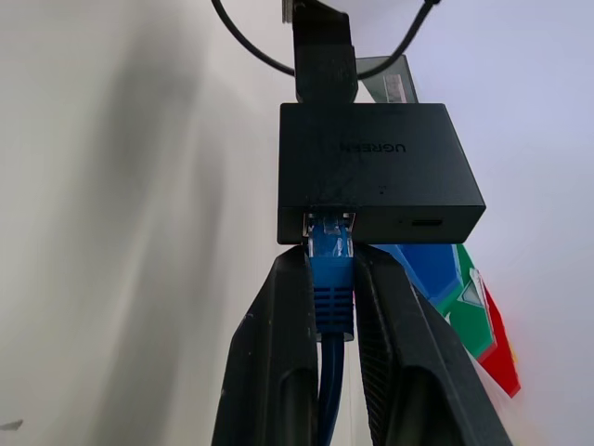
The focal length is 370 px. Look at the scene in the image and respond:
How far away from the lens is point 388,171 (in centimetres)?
10.3

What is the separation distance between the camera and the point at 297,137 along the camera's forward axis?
0.367ft

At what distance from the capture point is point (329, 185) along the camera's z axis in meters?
0.10

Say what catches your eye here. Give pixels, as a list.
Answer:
- blue Ethernet cable [332,279]

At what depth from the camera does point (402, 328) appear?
6.3 cm

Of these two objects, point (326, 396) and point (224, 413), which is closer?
point (224, 413)

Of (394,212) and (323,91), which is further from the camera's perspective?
(323,91)

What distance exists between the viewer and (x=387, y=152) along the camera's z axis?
0.354 ft

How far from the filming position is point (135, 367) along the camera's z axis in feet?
0.54

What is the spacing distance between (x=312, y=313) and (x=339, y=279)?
0.077ft

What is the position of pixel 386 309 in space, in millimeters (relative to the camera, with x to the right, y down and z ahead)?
(17, 16, 66)

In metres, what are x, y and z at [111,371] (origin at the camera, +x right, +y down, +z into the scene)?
(-0.076, 0.063, 0.154)

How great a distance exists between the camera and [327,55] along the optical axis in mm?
150

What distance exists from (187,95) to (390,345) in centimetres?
24.8

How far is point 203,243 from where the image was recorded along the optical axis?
22.8 cm

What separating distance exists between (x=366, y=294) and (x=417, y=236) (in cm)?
4.1

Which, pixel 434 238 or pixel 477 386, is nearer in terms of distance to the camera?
pixel 477 386

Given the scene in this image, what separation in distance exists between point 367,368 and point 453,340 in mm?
19
